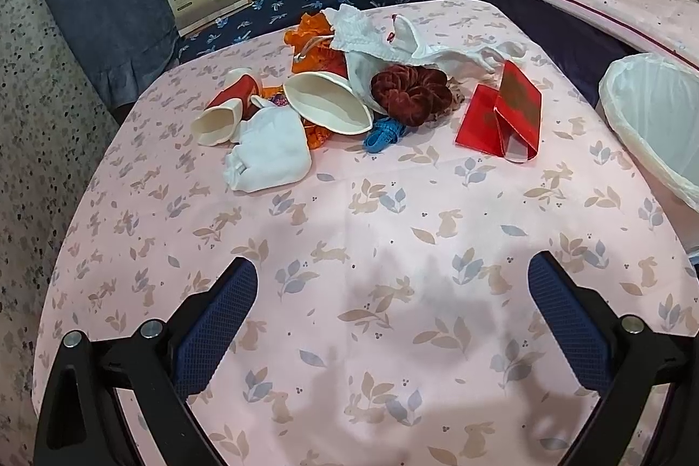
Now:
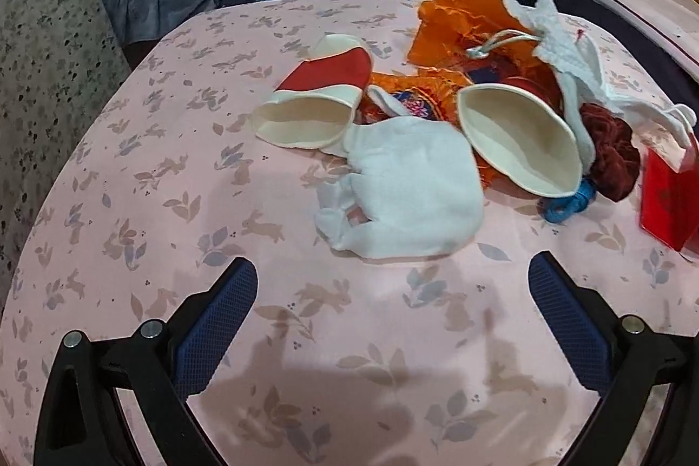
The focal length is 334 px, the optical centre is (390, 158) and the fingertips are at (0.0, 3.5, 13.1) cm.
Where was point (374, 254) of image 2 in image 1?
[252, 187]
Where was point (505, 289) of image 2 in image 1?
[329, 197]
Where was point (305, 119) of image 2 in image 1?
[222, 127]
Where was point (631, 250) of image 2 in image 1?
[444, 161]
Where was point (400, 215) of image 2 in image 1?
[260, 161]
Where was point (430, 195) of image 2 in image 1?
[275, 146]
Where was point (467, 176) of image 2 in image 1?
[295, 130]
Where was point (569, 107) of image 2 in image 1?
[350, 73]
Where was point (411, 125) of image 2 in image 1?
[267, 111]
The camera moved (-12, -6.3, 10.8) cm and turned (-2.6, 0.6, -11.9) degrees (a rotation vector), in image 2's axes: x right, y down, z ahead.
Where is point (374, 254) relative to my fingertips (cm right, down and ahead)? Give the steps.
Same point in image 1: (252, 187)
Lens distortion: too large to triangulate
Depth ~ 17.3 cm
Right of the camera = (x - centre x) * depth / focal length = (374 - 390) * 17.3 / 334 = -0.8 cm
Down from the camera = (y - centre y) * depth / focal length = (254 - 158) * 17.3 / 334 = 5.0 cm
From the fingertips = (right, down, depth) - fingertips = (-0.8, 5.0, 17.3) - (0.0, 3.5, 13.1) = (-0.8, 1.5, 4.2) cm
Would closing now pinch that exact spot? no
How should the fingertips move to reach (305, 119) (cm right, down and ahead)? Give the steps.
Same point in image 1: (222, 127)
Lens distortion: too large to triangulate
Depth ~ 20.7 cm
Right of the camera ~ -5.4 cm
Down from the camera ~ -2.5 cm
From the fingertips = (right, down, depth) - fingertips = (-5.4, -2.5, 20.7) - (0.0, 3.5, 13.1) = (-5.4, -6.0, 7.6) cm
Would closing now pinch that exact spot? no
